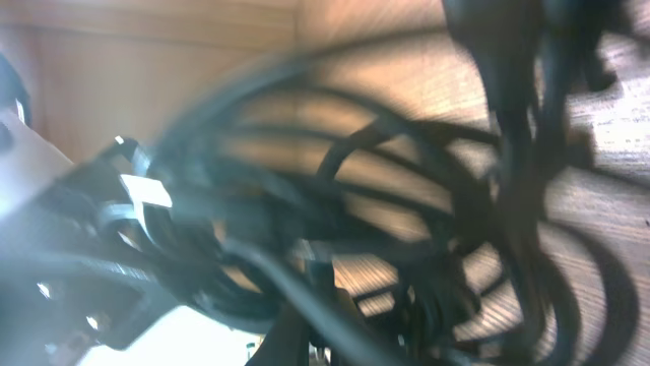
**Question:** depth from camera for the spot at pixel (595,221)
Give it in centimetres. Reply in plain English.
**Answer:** Seen from the camera, the spot at pixel (595,221) lies at a depth of 15.3 cm.

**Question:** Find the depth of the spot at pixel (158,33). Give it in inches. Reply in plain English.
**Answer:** The depth of the spot at pixel (158,33) is 31.8 in.

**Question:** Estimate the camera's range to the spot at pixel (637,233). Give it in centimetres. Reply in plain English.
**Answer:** Measured from the camera, the spot at pixel (637,233) is 13.8 cm away.

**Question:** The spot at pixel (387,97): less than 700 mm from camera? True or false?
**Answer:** true

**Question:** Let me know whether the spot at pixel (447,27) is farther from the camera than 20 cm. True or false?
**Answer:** true

